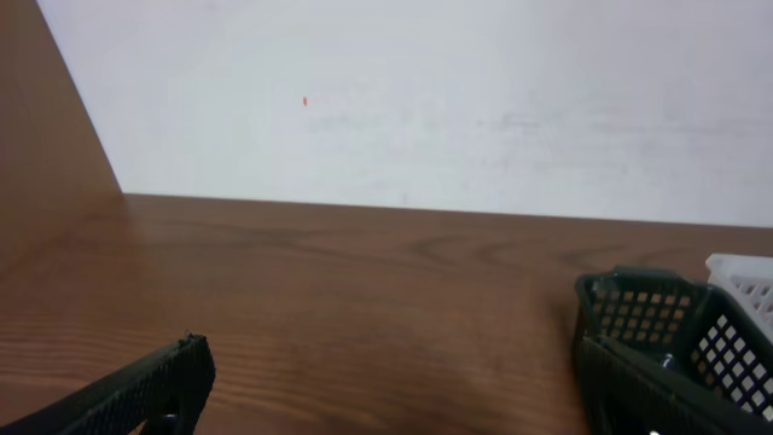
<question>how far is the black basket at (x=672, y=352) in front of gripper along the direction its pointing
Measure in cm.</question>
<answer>approx. 20.8 centimetres</answer>
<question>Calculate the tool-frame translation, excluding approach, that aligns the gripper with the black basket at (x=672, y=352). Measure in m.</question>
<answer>right 0.271 metres, down 0.207 metres</answer>
